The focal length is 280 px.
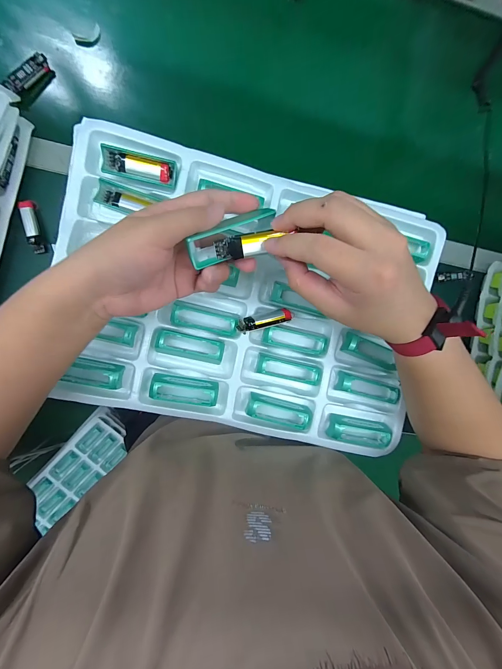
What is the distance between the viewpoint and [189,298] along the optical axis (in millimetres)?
343

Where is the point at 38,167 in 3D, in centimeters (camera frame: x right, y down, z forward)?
(-30.1, -23.7, 40.0)

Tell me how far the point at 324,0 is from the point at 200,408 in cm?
73.8

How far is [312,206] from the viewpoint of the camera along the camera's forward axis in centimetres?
19.1

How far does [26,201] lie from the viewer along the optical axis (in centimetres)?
38.6

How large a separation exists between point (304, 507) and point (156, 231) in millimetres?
253

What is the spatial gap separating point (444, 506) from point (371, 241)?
9.80 inches

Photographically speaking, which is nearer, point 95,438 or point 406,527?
point 406,527

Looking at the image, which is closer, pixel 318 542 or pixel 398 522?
pixel 318 542

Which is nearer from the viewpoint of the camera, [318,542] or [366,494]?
[318,542]

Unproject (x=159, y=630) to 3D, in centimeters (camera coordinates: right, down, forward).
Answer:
(-4.8, 15.5, 14.8)

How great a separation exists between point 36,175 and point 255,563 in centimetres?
53.2

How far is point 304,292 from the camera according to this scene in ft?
0.746

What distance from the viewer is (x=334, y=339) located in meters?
0.358

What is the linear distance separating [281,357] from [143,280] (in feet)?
0.645

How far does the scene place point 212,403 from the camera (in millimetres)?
335

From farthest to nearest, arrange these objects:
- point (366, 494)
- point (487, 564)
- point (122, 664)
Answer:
point (366, 494) → point (487, 564) → point (122, 664)

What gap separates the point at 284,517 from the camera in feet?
0.754

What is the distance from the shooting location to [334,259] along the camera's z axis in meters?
0.185

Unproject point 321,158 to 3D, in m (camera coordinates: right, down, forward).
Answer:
(0.173, -0.431, 0.692)

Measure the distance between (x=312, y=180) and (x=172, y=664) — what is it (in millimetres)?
831

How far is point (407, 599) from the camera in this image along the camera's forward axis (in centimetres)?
18.0

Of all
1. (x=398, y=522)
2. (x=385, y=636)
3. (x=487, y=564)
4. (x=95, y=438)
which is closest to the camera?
(x=385, y=636)
